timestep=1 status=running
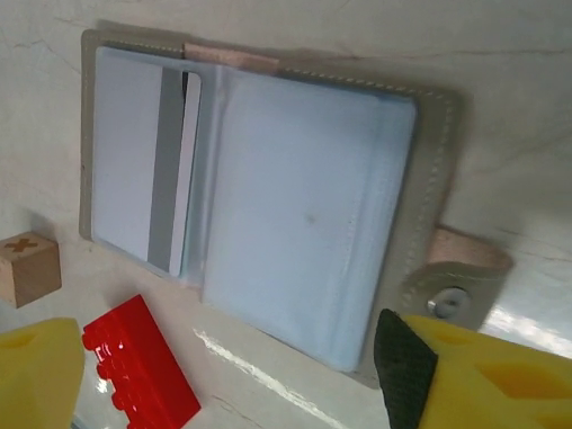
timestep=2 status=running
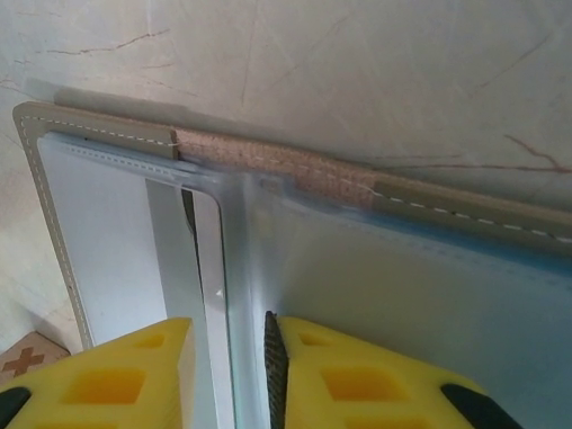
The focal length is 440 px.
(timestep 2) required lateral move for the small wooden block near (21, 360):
left
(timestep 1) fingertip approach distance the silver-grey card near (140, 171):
10 cm
